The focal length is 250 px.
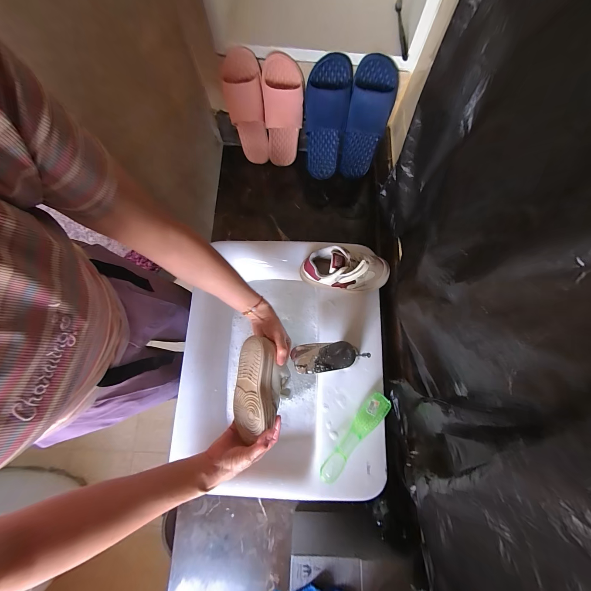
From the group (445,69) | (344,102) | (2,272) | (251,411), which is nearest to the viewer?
(2,272)

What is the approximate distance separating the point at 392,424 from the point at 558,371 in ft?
1.468

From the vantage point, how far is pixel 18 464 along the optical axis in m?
1.117

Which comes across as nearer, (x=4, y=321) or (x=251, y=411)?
(x=4, y=321)

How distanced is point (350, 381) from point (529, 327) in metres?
0.392

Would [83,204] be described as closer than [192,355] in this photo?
Yes

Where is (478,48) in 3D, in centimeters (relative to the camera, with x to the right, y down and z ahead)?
(19.6, -26.5, 27.1)

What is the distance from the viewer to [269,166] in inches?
30.70

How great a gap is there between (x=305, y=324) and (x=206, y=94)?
671mm

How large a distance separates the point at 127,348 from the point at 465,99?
2.027 feet

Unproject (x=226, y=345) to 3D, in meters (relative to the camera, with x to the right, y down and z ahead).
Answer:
(-0.167, 0.121, 0.614)

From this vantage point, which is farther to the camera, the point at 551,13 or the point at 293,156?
the point at 293,156

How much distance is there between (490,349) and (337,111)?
0.646 m

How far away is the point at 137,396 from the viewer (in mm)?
554

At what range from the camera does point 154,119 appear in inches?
25.42

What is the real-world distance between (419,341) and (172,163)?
80.3cm

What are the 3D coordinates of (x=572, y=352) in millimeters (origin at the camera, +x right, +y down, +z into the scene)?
(168, 35, 153)

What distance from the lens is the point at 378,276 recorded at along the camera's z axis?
547 millimetres

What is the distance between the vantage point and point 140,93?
0.584 metres

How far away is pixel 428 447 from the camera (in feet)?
1.540

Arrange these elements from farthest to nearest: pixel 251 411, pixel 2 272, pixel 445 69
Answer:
pixel 251 411, pixel 445 69, pixel 2 272

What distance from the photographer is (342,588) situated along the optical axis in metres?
0.422

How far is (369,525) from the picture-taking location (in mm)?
521
